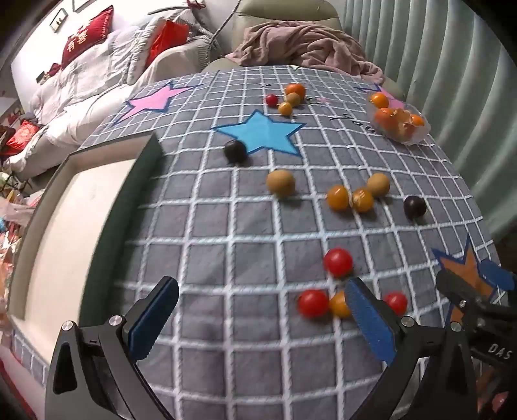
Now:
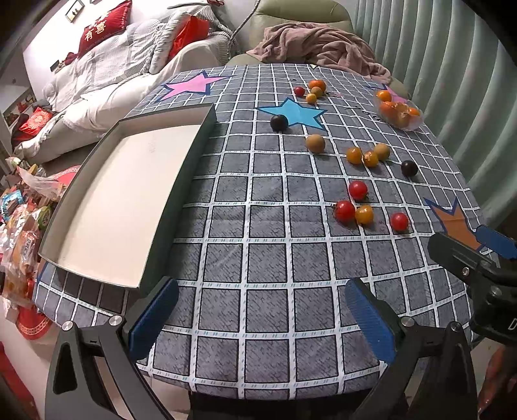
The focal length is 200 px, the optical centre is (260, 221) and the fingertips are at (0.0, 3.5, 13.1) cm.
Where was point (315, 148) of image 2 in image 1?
[280, 191]
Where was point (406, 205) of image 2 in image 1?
[408, 269]
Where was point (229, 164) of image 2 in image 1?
[164, 223]
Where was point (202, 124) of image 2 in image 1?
[136, 161]
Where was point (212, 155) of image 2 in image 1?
[147, 207]
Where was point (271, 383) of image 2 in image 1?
out of view
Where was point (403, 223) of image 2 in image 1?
[400, 307]
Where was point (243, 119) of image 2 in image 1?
[193, 147]
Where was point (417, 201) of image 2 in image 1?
[423, 256]
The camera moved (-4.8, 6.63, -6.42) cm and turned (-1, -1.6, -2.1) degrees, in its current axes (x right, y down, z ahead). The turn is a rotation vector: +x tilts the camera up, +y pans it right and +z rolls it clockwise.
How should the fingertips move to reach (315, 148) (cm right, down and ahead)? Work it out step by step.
In image 1: (280, 191)
Lens distortion: too large to triangulate
Depth ~ 24.3 cm
Right of the camera ~ 7.2 cm
Down from the camera ~ -9.5 cm
From the fingertips = (right, down, depth) - fingertips = (7.2, -9.5, 24.3) - (0.0, 3.5, 13.1) = (7.2, -13.0, 11.2) cm
Between the fingers? no
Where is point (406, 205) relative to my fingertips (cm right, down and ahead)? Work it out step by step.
In image 1: (408, 269)
Lens distortion: too large to triangulate
Depth ~ 20.3 cm
Right of the camera ~ 18.5 cm
Down from the camera ~ -1.9 cm
From the fingertips = (right, down, depth) - fingertips = (18.5, -1.9, 20.3) - (0.0, 3.5, 13.1) = (18.5, -5.4, 7.2) cm
Between the fingers? no
